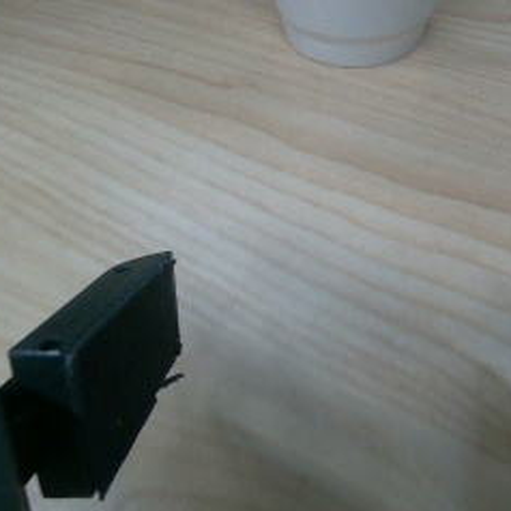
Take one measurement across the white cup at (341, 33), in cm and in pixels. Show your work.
Physical size ≈ 5.5 cm
Edge pixels: (286, 33), (424, 33)
Apparent size = 424 − 286 = 138 px
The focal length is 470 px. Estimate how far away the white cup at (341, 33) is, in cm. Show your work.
Distance = focal length × physical size ÷ apparent size = 470 × 5.5 ÷ 138 = 18.7 cm
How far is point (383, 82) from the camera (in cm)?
18.0
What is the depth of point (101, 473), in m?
0.067
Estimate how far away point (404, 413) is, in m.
0.110
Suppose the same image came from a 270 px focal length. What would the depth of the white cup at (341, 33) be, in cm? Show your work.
Distance = focal length × physical size ÷ apparent size = 270 × 5.5 ÷ 138 = 10.8 cm
